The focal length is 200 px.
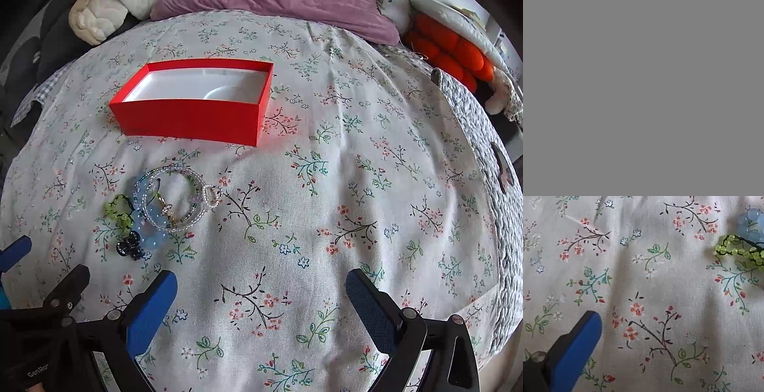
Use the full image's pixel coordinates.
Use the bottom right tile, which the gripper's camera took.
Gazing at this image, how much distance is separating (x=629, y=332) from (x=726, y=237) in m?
0.12

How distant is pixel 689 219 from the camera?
0.572 feet

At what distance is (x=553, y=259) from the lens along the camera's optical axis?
7.85 inches

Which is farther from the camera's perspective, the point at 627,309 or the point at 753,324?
the point at 627,309

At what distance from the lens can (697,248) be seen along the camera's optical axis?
16.9cm

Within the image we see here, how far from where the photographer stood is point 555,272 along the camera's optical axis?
0.19m

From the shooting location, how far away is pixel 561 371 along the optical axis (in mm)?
75

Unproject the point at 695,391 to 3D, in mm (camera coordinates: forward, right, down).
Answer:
(136, 34, 74)

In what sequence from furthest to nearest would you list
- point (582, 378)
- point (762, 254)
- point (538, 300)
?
point (538, 300) → point (582, 378) → point (762, 254)

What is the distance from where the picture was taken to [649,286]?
0.17m

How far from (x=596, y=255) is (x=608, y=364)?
0.327 feet

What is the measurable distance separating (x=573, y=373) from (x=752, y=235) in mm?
170

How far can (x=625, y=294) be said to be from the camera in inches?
6.68

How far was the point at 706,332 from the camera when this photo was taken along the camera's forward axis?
0.14m

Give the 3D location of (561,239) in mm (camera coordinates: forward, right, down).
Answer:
(206, -92, -54)

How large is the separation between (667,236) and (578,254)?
0.09 m

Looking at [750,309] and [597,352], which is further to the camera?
[597,352]

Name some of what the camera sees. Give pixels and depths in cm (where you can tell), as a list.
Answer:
- green bead bracelet [744, 252]
- floral sheet [595, 245]: 19.4 cm
- pale blue bead bracelet [752, 227]
